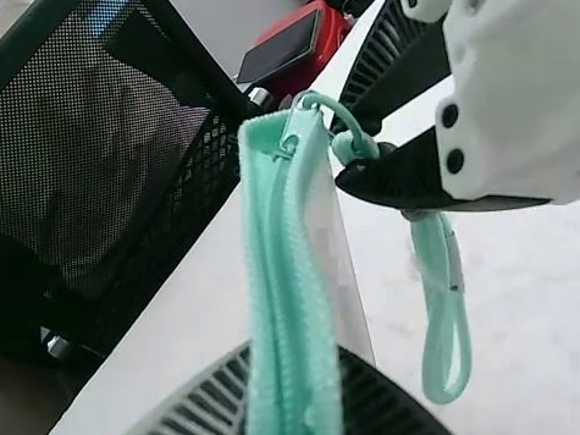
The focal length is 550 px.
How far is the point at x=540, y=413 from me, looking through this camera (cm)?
23.8 centimetres.
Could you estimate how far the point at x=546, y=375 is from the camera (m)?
0.245 metres.
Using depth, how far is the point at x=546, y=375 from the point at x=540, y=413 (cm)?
1.7 centimetres.
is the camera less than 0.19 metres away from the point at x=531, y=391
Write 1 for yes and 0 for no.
0
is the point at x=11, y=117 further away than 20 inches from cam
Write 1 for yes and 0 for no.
1
